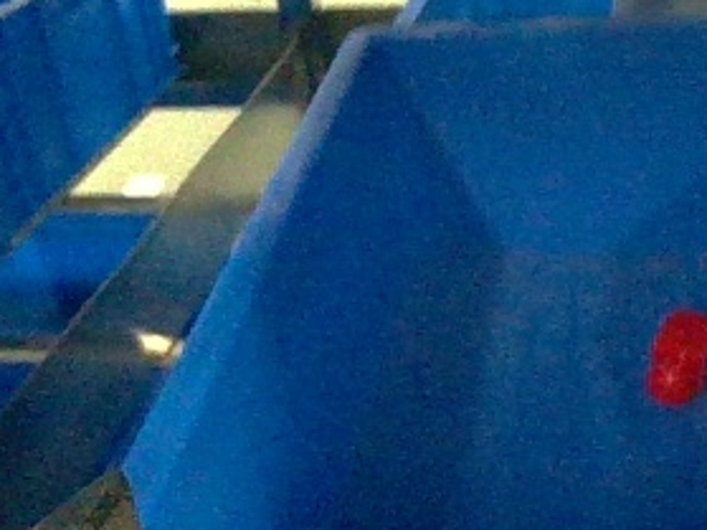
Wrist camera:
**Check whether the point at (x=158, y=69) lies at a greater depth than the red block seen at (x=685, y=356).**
yep

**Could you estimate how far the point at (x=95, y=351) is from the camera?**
0.648 m

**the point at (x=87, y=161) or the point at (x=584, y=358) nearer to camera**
the point at (x=584, y=358)

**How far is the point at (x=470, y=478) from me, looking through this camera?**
0.556 m

